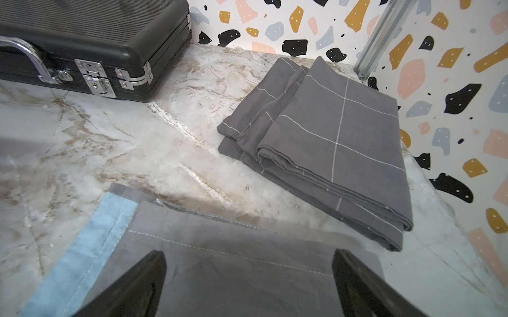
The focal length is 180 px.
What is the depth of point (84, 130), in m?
0.198
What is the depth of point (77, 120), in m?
0.204
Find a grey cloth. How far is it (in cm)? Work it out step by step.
Pixel: (320, 136)
Endpoints: (250, 93), (407, 182)
Size in the image = sqrt((407 - 250)**2 + (182 - 93)**2) = 180 px
Actual size ~ 21.9 cm
Depth = focal length * actual size / size in the image = 180 * 21.9 / 180 = 21.9 cm
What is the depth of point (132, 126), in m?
0.209
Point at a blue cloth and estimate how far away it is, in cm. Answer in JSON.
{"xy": [57, 299], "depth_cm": 11.6}
